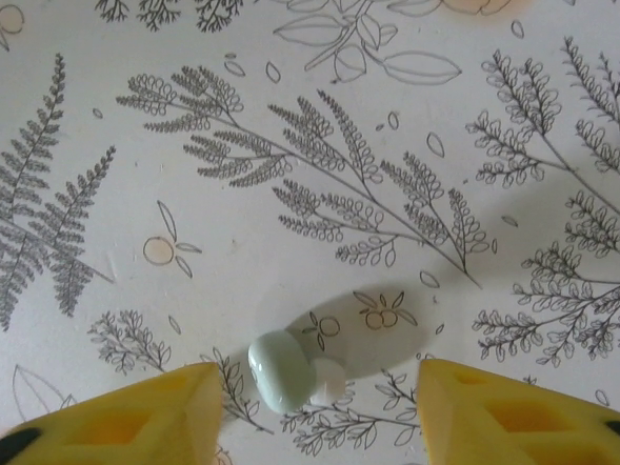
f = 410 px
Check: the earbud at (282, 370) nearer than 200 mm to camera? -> yep
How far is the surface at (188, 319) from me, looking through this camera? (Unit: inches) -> 4.6 in from the camera.
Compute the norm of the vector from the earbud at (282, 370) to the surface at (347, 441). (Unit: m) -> It comes to 0.031 m.
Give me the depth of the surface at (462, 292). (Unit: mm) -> It's roughly 114 mm from the lens.
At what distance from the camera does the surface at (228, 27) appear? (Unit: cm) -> The surface at (228, 27) sits about 10.8 cm away.
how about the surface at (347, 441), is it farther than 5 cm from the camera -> yep
